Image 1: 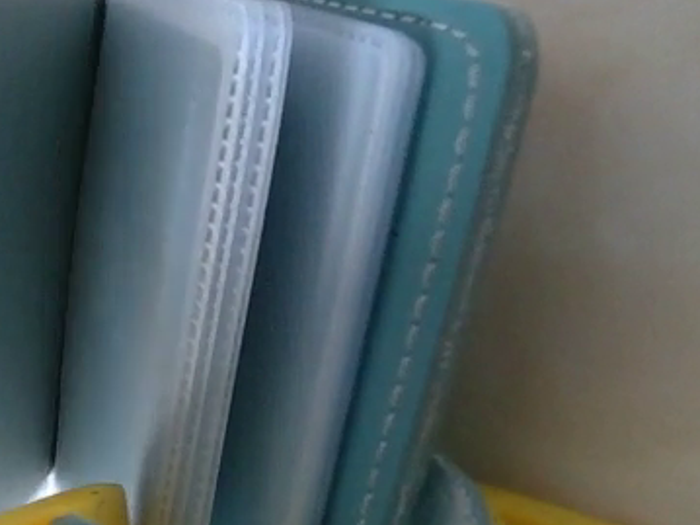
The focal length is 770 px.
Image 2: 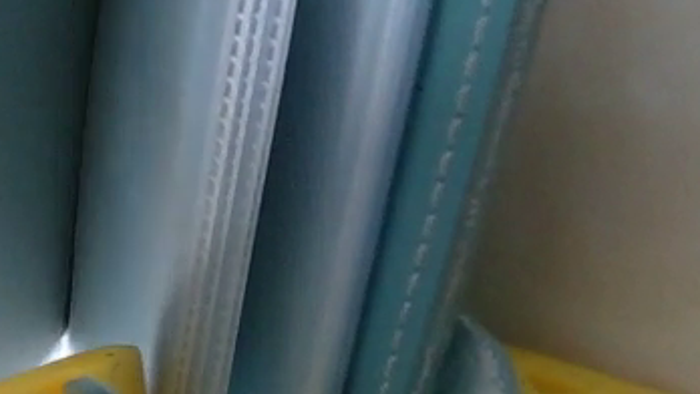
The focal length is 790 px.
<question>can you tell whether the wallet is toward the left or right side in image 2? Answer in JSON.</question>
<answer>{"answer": "left"}</answer>
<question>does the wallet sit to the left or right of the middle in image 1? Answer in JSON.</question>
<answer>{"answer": "left"}</answer>
